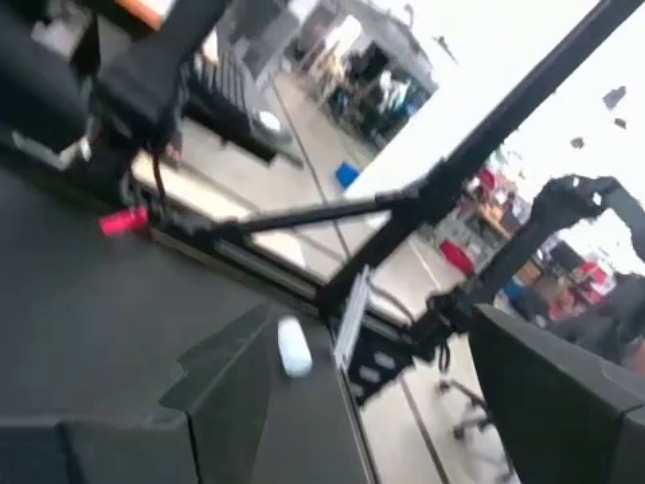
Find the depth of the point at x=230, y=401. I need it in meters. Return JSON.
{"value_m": 0.072}
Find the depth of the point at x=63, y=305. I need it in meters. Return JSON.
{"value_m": 0.370}
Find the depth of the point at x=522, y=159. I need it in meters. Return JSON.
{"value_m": 4.677}
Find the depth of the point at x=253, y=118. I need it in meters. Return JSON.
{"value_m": 0.932}
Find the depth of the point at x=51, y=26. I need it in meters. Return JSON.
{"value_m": 0.216}
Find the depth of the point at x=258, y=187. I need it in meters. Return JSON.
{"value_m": 3.351}
